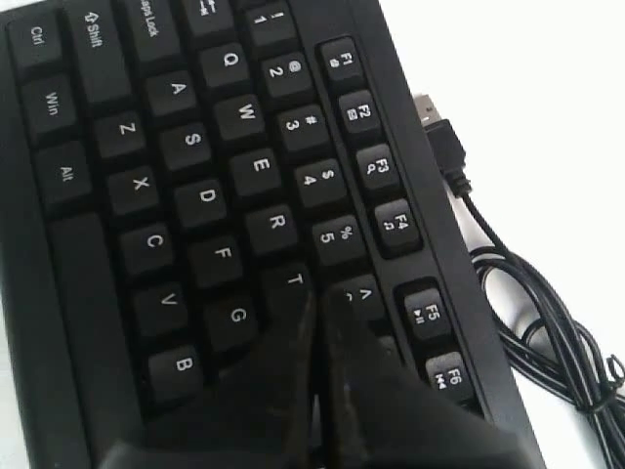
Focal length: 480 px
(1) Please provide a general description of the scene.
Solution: A black computer peripheral with lettered keys lies at an angle on a plain white surface, with a coiled black cable and its connector beside it. A dark, blurred shape, likely the gripper, covers the lower centre of the view.
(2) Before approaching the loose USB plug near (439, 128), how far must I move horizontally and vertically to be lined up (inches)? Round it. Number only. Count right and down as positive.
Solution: (+2, -2)
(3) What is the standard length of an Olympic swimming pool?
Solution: 50 metres
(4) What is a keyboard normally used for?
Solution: Typing text and commands
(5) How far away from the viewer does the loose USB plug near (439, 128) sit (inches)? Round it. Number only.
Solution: 7
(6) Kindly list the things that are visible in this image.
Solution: The image shows a black keyboard, a black cable with a USB plug, a white surface and a dark, blurred shape at the bottom.
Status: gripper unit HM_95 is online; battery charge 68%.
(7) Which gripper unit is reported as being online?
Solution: The gripper unit reported as online is HM_95.
